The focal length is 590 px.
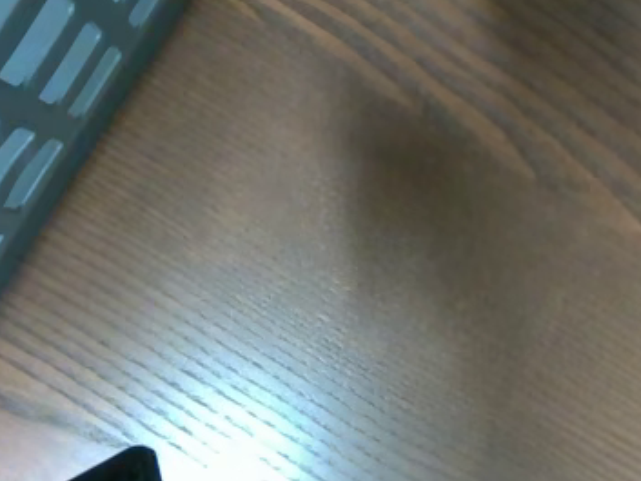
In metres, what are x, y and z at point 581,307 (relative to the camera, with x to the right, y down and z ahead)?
(0.117, 0.030, 0.248)

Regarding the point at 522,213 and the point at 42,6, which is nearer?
the point at 42,6

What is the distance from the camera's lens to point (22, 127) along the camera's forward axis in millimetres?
185

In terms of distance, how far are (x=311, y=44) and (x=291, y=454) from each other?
0.580 feet

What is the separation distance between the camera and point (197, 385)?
25.8cm

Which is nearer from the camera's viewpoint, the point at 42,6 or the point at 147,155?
the point at 42,6

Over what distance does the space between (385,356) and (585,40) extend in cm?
16.8

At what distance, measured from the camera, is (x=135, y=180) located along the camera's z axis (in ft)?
0.870

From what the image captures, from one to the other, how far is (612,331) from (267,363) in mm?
154

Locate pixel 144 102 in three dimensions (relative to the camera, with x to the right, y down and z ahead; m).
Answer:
(-0.072, -0.058, 0.267)

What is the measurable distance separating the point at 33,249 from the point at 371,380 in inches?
5.92

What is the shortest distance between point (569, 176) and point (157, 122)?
0.591ft

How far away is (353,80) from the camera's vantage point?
0.858 feet

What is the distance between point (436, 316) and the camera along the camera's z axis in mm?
253

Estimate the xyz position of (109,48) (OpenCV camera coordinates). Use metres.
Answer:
(-0.066, -0.061, 0.206)

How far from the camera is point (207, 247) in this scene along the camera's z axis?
10.29 inches

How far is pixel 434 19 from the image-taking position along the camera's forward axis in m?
0.261

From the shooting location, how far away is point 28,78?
0.171 m

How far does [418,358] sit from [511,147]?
0.102 metres

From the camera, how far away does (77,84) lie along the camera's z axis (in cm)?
19.9

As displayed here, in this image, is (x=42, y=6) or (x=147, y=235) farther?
(x=147, y=235)
